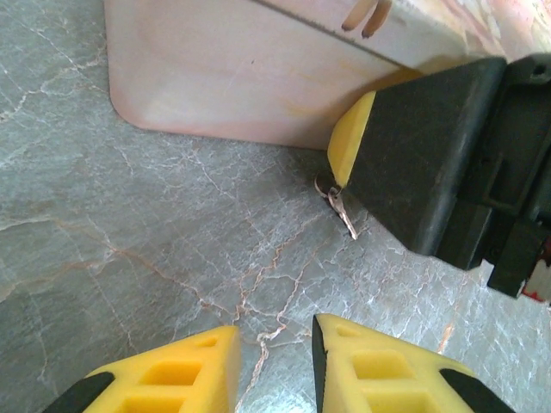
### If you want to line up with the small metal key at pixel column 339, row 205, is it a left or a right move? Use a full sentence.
To reach the small metal key at pixel column 339, row 205, the hand has to go right.

